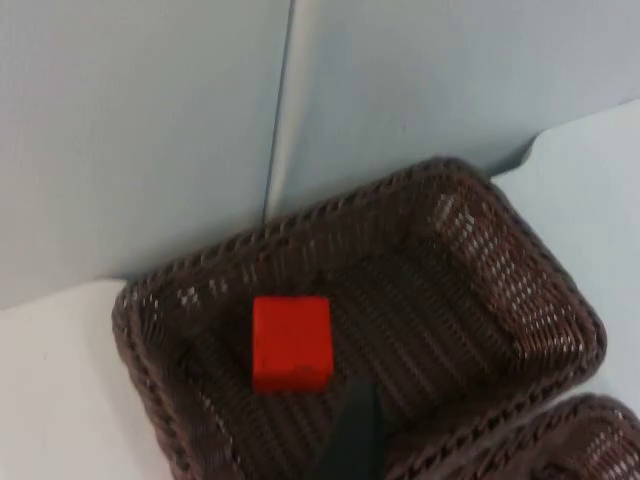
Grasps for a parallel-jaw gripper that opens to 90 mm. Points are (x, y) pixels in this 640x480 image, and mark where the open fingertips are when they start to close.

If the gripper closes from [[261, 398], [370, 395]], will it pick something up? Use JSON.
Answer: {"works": false, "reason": "finger_hits_object"}

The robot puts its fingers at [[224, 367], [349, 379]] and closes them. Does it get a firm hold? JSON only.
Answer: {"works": true}

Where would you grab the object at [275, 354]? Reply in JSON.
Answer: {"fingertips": [[234, 349], [340, 349]]}

